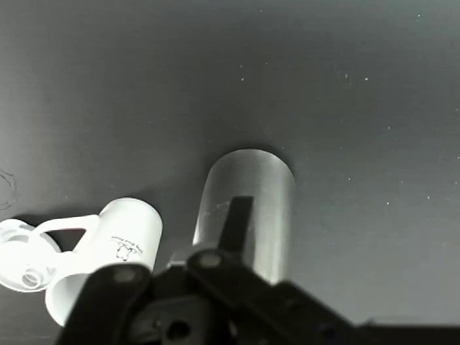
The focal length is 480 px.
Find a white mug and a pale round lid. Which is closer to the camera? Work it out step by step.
White mug: pixel (120, 240), depth ≈ 46.2 cm
Pale round lid: pixel (18, 255), depth ≈ 55.0 cm
Depths: 46.2 < 55.0
Closer to the camera: white mug
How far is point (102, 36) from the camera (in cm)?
44.4
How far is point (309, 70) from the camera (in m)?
0.465
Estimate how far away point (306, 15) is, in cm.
44.0
